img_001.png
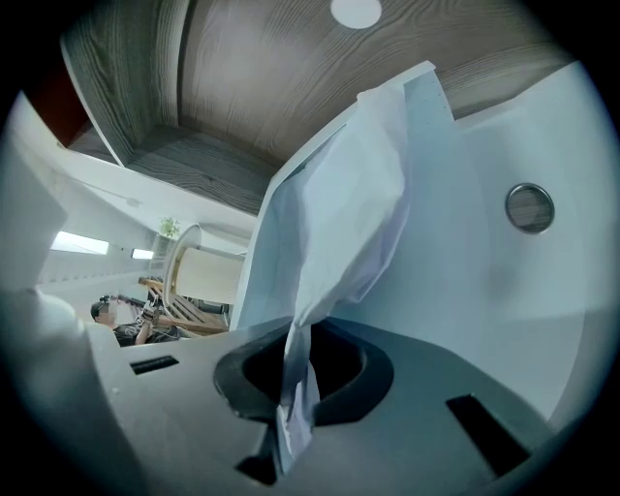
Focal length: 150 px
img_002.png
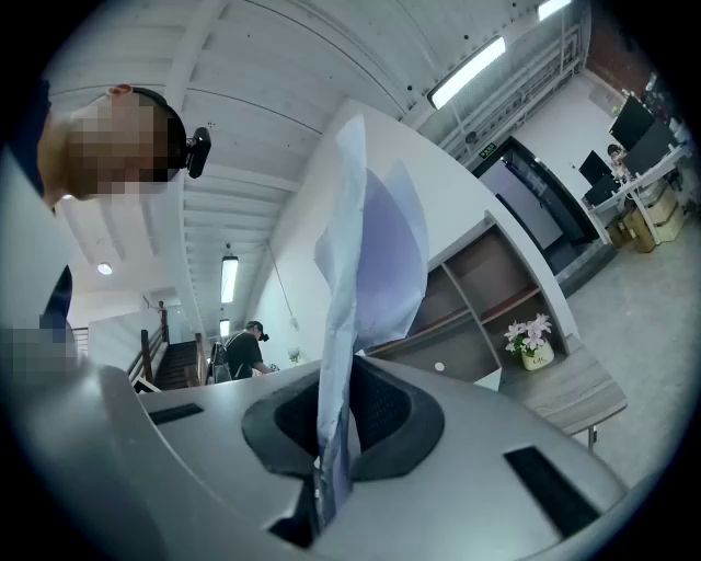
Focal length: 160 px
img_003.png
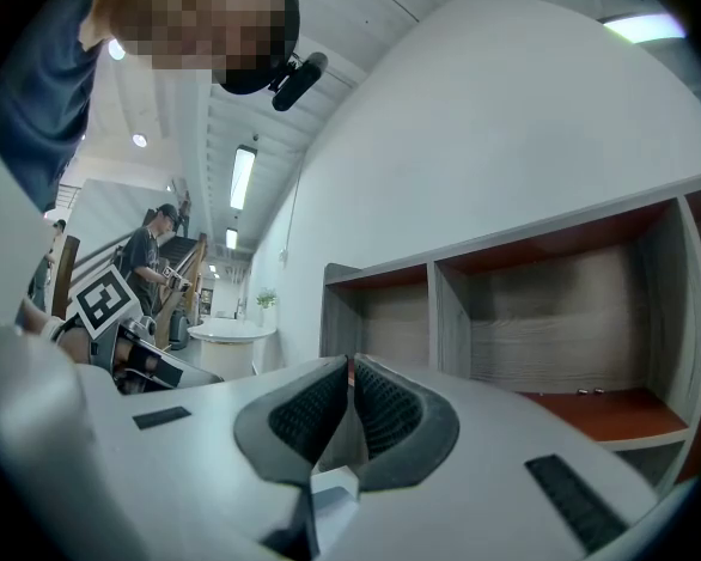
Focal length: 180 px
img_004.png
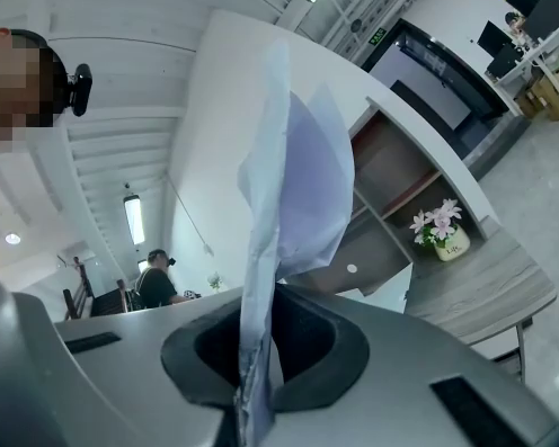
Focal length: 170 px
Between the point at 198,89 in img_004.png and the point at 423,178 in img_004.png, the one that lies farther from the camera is the point at 198,89 in img_004.png.
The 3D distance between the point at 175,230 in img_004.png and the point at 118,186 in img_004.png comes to 1062 millimeters.
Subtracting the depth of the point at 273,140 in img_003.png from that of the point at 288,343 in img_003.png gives -438 millimeters.
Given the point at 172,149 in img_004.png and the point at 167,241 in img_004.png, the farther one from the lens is the point at 167,241 in img_004.png.
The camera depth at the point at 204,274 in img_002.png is 2047 millimeters.
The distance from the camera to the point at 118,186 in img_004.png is 1604 millimeters.
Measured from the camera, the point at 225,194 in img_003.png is 2348 millimeters away.
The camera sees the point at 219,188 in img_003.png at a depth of 2192 millimeters.
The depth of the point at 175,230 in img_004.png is 2434 millimeters.
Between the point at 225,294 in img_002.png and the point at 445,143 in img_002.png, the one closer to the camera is the point at 445,143 in img_002.png.
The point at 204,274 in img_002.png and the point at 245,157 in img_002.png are 1874 millimeters apart.
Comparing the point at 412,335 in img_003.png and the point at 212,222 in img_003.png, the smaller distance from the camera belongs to the point at 412,335 in img_003.png.
